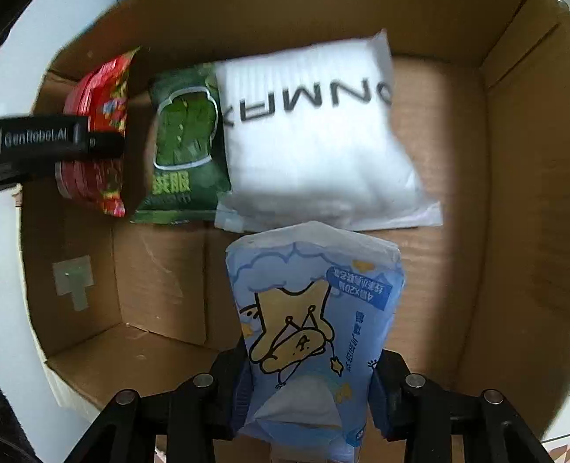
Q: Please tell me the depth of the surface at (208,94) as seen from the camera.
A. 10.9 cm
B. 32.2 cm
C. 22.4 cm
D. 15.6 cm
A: D
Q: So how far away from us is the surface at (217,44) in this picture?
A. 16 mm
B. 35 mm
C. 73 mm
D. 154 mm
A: D
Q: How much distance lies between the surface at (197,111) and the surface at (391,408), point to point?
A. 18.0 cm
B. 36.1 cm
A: A
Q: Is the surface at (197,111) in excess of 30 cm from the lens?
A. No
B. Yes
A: A
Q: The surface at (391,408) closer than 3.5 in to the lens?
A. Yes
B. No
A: A
